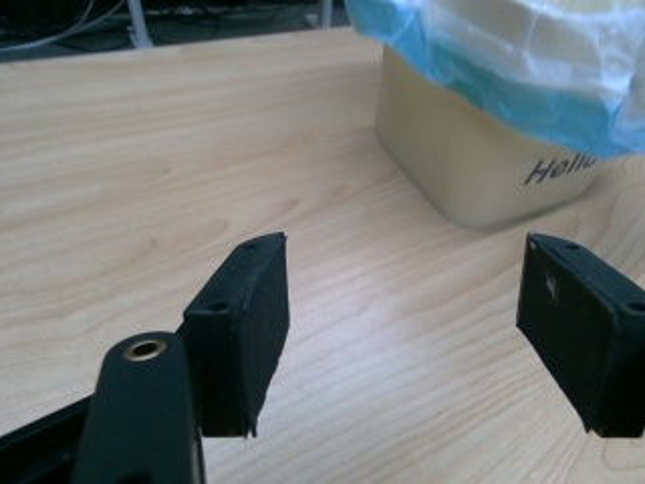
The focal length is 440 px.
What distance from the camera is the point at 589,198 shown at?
1.076 feet

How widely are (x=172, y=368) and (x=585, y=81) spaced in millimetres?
208

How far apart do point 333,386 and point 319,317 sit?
4.0cm

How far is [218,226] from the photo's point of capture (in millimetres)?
281

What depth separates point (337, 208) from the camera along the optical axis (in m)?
0.299

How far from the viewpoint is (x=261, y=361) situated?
81 millimetres

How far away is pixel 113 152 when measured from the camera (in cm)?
31.9

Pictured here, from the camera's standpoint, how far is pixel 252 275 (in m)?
0.082

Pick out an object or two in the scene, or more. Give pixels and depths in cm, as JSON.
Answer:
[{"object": "bin", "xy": [482, 160], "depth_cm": 25.7}]

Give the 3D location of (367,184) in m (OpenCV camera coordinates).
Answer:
(0.034, -0.042, 0.318)

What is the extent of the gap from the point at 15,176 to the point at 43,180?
0.018 meters

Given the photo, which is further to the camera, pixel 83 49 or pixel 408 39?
pixel 83 49

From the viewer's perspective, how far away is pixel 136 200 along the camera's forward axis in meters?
0.290

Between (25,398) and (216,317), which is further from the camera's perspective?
(25,398)

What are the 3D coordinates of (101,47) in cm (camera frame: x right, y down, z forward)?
(-79.9, -70.9, 166.1)

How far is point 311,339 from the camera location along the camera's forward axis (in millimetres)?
233

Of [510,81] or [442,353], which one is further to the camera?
[442,353]

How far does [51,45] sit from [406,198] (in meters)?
1.785
